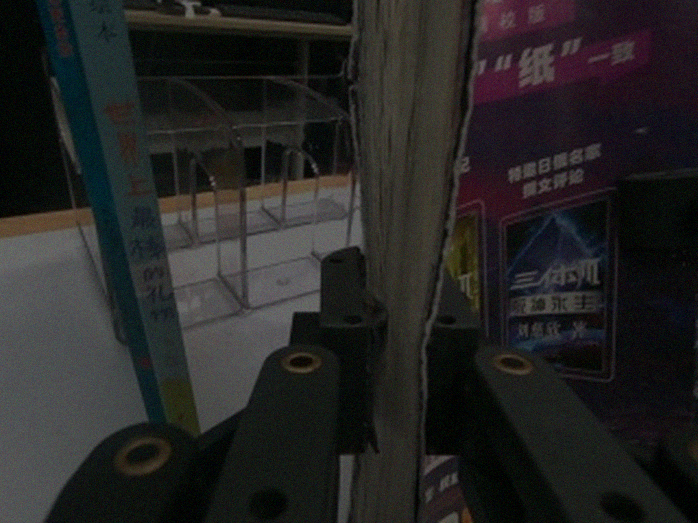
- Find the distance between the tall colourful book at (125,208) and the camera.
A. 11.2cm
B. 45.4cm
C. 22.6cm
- A
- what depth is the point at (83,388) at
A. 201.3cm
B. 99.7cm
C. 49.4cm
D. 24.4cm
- D
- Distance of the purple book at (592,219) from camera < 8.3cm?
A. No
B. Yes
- A
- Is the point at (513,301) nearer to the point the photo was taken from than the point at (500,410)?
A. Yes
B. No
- B
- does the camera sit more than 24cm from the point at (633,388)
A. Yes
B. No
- B
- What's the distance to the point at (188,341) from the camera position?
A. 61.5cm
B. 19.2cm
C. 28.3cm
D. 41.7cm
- C
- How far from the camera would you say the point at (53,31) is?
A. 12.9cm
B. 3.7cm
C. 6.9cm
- A
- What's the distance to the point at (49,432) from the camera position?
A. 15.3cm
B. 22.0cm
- B
